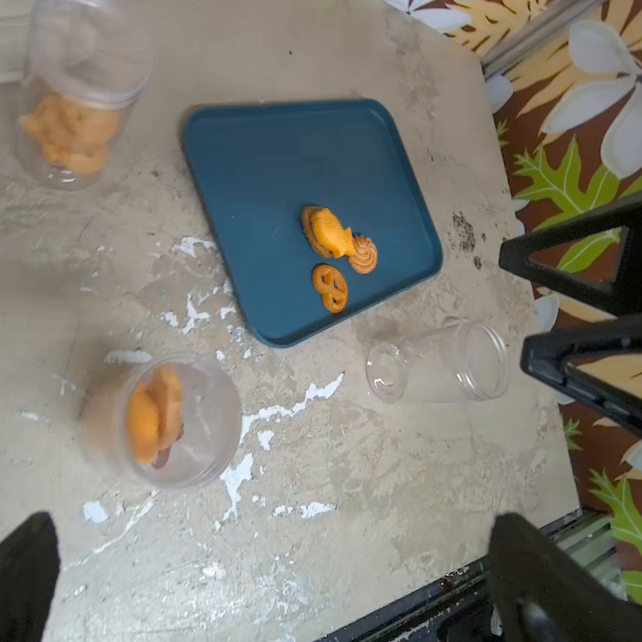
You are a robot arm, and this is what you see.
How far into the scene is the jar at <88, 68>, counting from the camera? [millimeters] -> 241 millimetres
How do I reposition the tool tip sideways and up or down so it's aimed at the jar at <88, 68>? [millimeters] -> Left 102 millimetres / up 81 millimetres
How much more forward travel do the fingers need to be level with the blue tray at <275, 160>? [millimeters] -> 398 millimetres
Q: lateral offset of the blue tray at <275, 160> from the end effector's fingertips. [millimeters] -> Right 1 millimetre
